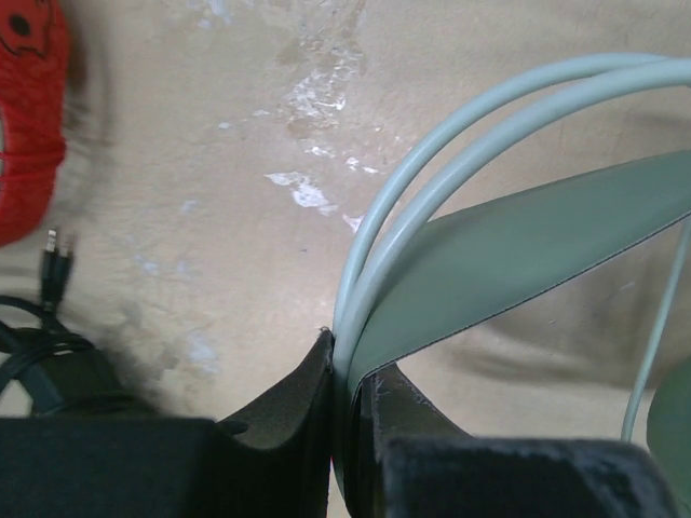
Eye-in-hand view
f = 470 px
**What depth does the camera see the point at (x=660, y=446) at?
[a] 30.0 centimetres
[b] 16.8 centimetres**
b

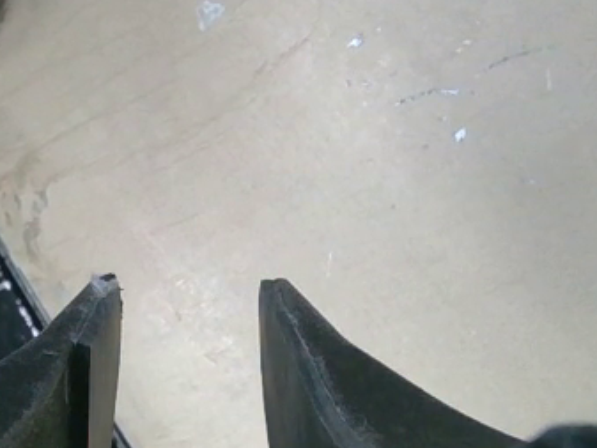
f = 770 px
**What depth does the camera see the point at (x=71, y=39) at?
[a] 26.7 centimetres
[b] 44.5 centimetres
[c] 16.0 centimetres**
b

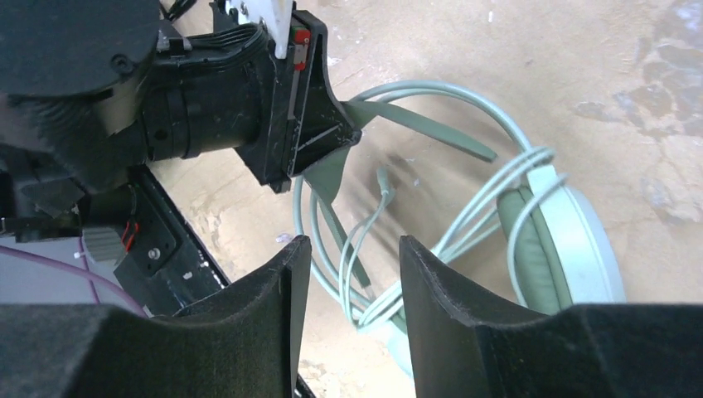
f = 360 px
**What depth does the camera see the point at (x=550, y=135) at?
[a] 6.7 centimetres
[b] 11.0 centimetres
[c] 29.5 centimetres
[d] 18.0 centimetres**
c

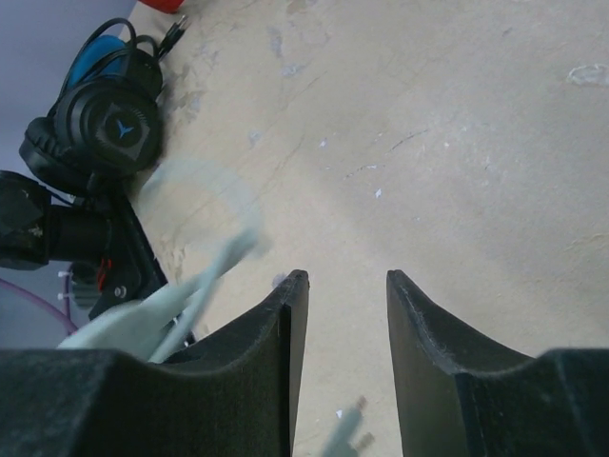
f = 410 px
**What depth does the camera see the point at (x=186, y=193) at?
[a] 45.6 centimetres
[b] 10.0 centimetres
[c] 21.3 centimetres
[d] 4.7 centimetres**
a

